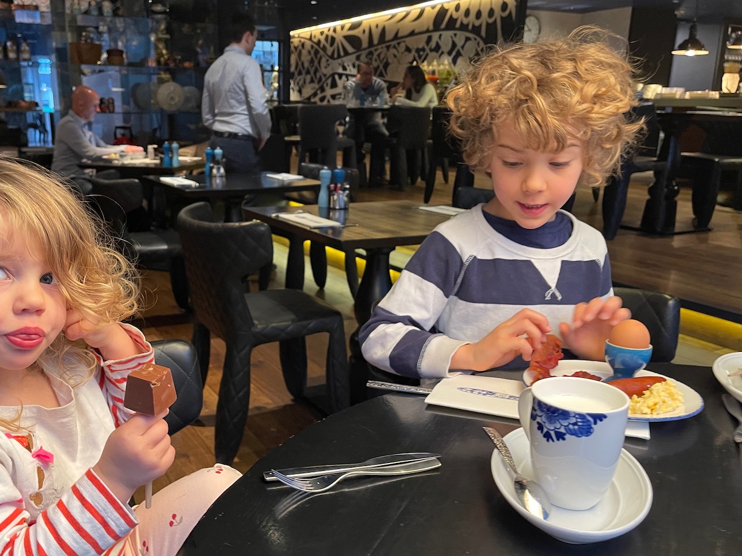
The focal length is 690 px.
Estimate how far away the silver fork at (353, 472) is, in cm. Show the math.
Edges: (265, 479), (440, 464)
Real span ≈ 19.7 cm
Apparent span = √((440 - 265)² + (479 - 464)²) = 176 px
Depth = focal length × real span / apparent span = 690 × 19.7 / 176 = 77.2 cm
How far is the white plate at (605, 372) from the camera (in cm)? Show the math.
Edges: (551, 374), (703, 401)
Real span ≈ 22.7 cm
Apparent span = √((703 - 551)² + (401 - 374)²) = 154 px
Depth = focal length × real span / apparent span = 690 × 22.7 / 154 = 101.7 cm
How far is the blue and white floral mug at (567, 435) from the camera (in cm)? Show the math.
Edges: (572, 376), (572, 509)
Real span ≈ 13.1 cm
Apparent span = 509 - 376 = 133 px
Depth = focal length × real span / apparent span = 690 × 13.1 / 133 = 68.0 cm
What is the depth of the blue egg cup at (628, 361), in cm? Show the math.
Edges: (604, 355), (651, 355)
Real span ≈ 7.0 cm
Apparent span = 651 - 604 = 47 px
Depth = focal length × real span / apparent span = 690 × 7.0 / 47 = 102.8 cm
